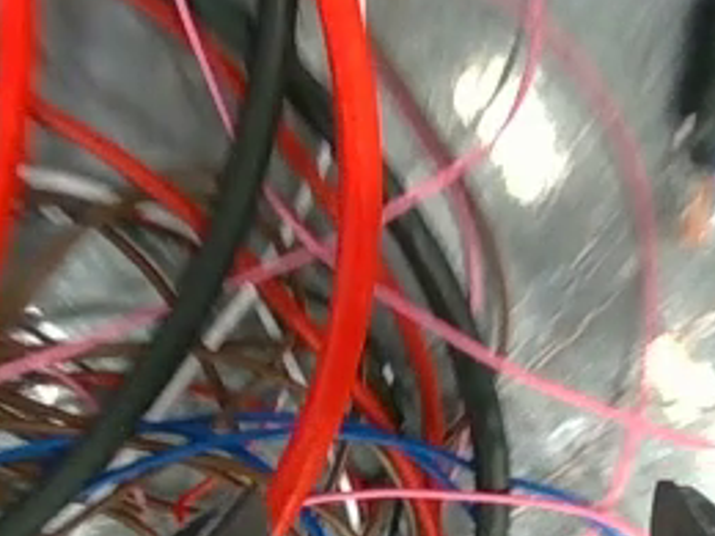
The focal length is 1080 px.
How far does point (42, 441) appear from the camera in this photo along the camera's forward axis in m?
0.172

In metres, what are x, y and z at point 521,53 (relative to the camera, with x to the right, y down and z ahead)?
(0.027, -0.035, 0.179)

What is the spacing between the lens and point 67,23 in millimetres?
170

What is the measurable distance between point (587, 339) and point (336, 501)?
5.2 centimetres

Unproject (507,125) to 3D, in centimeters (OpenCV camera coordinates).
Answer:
(2.5, -2.3, 18.0)

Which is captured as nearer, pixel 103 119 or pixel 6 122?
pixel 6 122

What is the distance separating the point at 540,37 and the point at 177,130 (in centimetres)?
6.0

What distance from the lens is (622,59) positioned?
180 millimetres

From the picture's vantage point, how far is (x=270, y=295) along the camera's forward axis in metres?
0.173

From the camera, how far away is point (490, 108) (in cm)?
18.0

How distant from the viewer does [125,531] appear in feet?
0.589

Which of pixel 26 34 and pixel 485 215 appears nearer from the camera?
pixel 26 34

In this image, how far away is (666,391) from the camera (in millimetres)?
189

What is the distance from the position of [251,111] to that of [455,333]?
4.7cm

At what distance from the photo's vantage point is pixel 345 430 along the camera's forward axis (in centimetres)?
17.3

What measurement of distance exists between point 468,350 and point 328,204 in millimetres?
32

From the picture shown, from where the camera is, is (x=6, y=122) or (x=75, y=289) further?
(x=75, y=289)

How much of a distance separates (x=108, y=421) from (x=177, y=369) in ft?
0.041

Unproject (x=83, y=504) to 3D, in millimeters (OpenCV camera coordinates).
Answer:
(-44, 38, 176)

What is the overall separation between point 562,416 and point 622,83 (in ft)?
0.191

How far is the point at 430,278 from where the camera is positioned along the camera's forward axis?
6.91 inches
